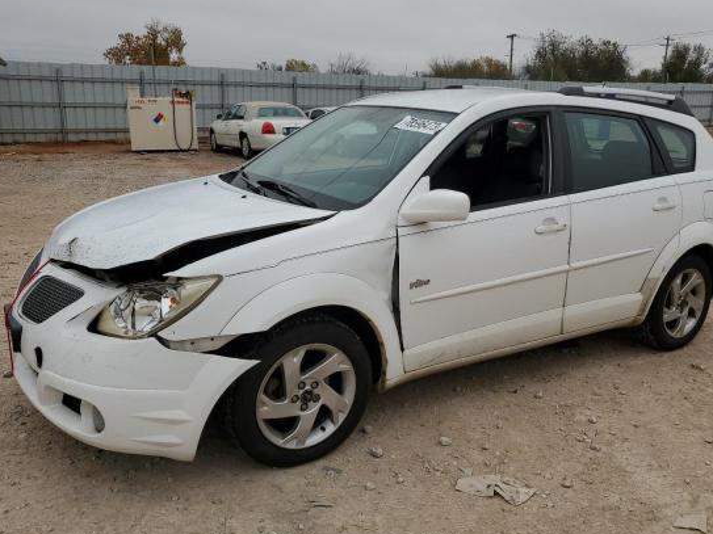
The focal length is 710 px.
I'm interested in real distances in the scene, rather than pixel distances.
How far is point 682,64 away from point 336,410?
5848 centimetres

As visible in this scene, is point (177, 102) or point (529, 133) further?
point (177, 102)

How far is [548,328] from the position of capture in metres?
4.10

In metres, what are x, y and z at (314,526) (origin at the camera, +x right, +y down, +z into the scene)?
(-0.17, 1.06, 2.91)

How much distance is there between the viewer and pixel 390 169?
142 inches

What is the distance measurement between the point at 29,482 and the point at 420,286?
1.97 meters

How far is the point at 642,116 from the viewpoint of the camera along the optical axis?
4.58 meters

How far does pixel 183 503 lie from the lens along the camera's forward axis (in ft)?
10.00

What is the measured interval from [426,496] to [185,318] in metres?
1.31

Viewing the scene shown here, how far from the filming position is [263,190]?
152 inches

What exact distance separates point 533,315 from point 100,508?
2.42 meters

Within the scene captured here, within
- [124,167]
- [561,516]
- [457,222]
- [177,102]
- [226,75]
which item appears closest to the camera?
[561,516]

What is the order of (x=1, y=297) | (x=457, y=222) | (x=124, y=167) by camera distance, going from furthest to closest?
1. (x=124, y=167)
2. (x=1, y=297)
3. (x=457, y=222)

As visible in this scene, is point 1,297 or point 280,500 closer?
point 280,500

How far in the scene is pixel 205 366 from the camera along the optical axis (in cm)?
293

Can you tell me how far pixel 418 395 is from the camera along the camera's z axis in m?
4.12

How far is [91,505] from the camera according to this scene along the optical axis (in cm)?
301

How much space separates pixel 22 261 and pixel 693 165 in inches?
235

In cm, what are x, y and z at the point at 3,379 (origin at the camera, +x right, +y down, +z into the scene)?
(-202, 65, 414)

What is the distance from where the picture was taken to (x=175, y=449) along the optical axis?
2969mm

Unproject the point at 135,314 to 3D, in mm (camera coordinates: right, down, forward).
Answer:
(-903, 194, 2948)

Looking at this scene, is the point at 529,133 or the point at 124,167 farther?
the point at 124,167

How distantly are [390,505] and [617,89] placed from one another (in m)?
3.14
